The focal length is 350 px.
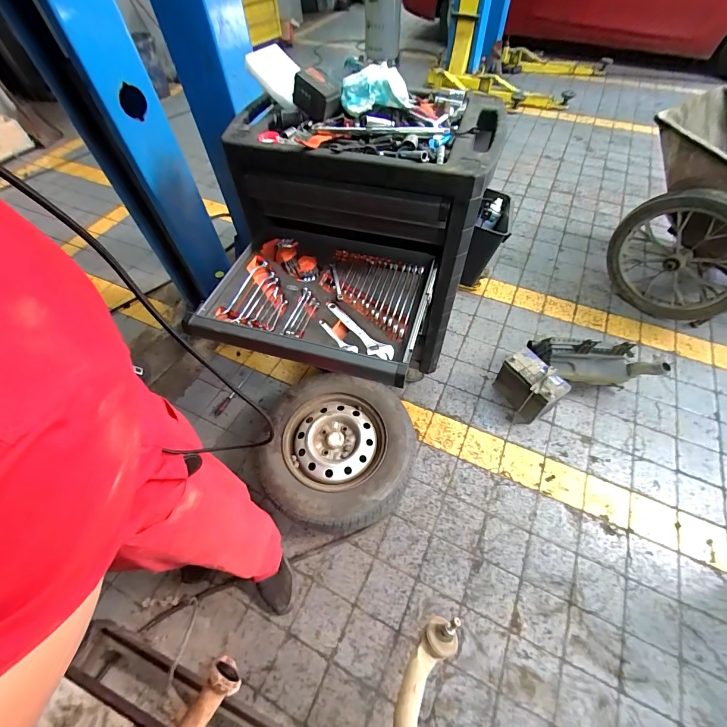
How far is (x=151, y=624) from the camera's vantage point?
112.3cm

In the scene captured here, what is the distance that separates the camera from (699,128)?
5.688 feet

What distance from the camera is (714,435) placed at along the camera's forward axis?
1.434 metres

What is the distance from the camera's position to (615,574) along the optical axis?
1.167m

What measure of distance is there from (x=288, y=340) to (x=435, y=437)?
2.914 feet

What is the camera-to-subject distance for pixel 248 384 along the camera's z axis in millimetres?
1663

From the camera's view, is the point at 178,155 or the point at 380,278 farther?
the point at 178,155

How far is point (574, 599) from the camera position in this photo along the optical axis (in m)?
1.134

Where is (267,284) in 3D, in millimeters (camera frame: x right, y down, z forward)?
(-273, -225, 997)

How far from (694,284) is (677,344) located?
366 millimetres

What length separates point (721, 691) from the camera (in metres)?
0.997

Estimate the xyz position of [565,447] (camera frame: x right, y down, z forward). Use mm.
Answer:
(819, 341, 1425)

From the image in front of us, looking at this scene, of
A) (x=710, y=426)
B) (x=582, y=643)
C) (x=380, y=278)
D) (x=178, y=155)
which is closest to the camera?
(x=380, y=278)

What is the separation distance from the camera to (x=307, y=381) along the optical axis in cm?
144.0

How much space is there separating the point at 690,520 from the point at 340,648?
1292 millimetres

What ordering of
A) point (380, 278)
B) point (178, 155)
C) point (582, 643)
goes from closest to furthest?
1. point (380, 278)
2. point (582, 643)
3. point (178, 155)

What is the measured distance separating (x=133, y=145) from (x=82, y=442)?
1.372 m

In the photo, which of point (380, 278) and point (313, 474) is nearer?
point (380, 278)

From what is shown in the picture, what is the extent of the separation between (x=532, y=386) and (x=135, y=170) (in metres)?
1.626

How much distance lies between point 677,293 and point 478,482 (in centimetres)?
150.5

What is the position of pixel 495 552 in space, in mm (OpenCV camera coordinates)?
(457, 652, 1213)

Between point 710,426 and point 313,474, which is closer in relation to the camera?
point 313,474

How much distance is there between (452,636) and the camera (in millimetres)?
415
